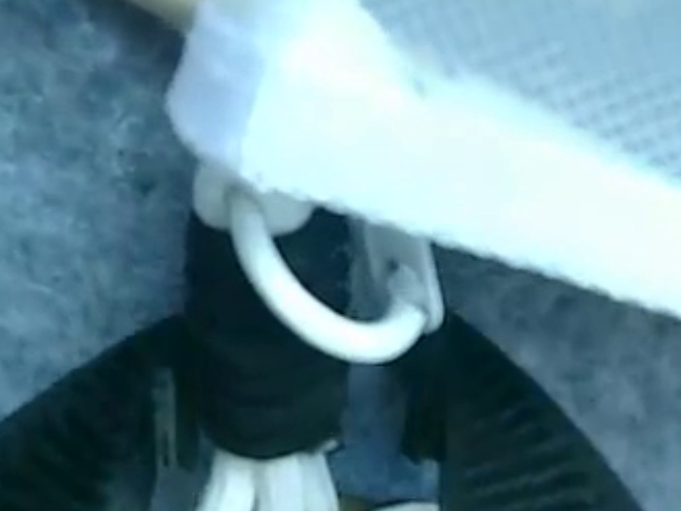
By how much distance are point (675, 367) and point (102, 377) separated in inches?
2.83

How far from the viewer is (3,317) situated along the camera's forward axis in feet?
0.39

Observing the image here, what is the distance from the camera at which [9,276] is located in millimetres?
117

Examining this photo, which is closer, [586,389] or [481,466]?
[481,466]

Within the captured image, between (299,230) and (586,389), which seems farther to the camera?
(586,389)

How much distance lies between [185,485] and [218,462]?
0.43 inches

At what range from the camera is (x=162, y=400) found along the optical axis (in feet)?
0.37

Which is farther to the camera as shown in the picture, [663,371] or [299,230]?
[663,371]

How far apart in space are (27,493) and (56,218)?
1.42 inches

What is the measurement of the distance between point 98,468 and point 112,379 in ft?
0.04

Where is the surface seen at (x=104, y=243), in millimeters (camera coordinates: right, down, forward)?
(-30, -1, 116)

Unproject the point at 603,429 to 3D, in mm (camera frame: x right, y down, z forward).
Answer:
(34, 22, 128)

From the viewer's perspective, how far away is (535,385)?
0.11 metres

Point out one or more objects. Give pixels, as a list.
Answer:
- white ring [328, 296]

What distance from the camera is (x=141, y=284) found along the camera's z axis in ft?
0.39

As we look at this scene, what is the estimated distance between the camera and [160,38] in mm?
108

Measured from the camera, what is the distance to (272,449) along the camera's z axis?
0.359 ft

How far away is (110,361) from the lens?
113 millimetres
